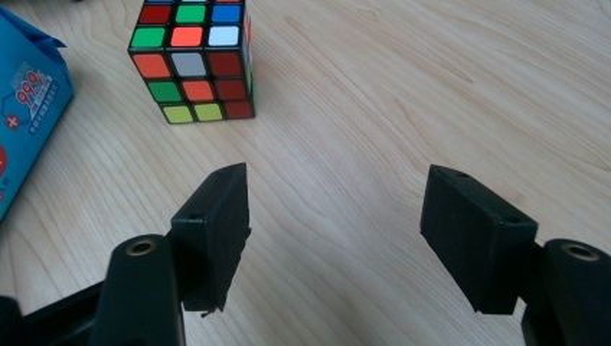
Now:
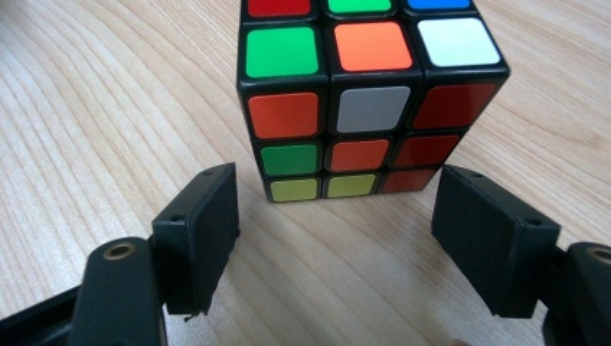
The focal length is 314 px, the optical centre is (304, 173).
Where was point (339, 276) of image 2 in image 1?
[349, 292]
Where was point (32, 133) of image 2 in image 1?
[127, 188]
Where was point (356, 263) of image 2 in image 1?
[360, 284]
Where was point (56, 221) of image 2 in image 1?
hidden
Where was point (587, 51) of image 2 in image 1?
[520, 128]
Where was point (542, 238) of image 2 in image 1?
on the gripper
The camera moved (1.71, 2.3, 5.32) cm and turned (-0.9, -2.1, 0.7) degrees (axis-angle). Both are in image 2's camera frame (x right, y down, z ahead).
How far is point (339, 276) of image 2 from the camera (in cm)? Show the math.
In image 1: (349, 292)
Lens distortion: small
Corrected for the turn = (349, 292) rotated by (0.9, 2.1, -0.7) degrees = (362, 286)
Parallax in x = 362 − 339 = 23 px
Pixels from centre = 362 − 304 = 58 px
Depth = (focal length × move right − pixels from centre × move ahead) / parallax = (314 × 1.71 − 58 × 5.32) / 23 = (536.94 − 308.56) / 23 = 228.38 / 23 = 9.9 cm
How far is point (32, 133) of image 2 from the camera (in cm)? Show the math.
In image 1: (127, 188)
Lens distortion: small
Corrected for the turn = (127, 188) rotated by (0.9, 2.1, -0.7) degrees = (142, 185)
Parallax in x = 142 − 32 = 110 px
Pixels from centre = 142 − 304 = -162 px
Depth = (focal length × move right − pixels from centre × move ahead) / parallax = (314 × 1.71 − (-162) × 5.32) / 110 = (536.94 − (-861.84)) / 110 = 1398.78 / 110 = 12.7 cm
